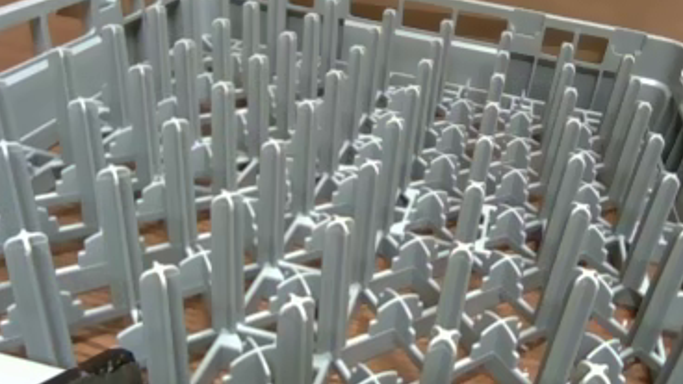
I'd like the distance from the camera to the spot at pixel <90, 151>.
about 38.2 centimeters
Guess how far the spot at pixel <206, 277> is from the lens.
about 33.0 centimeters
What is the distance between the camera and the spot at pixel <249, 262>?
about 35.9 centimeters
When you look at this picture and think about how far things are from the camera, which would you say is nearer, the spot at pixel <628, 227> or the spot at pixel <177, 2>?
the spot at pixel <628, 227>
If you measured from the camera, how much farther would the spot at pixel <373, 97> be than the spot at pixel <396, 303>?
about 23.7 centimeters
Checking: how far is the spot at pixel <373, 97> from the spot at pixel <396, 303>?
about 27.4 centimeters
Between the spot at pixel <177, 2> and the spot at pixel <628, 227>, how far is it?
about 45.4 centimeters
Calculate the distance from the spot at pixel <206, 277> to the spot at pixel <90, 151>.
about 11.6 centimeters
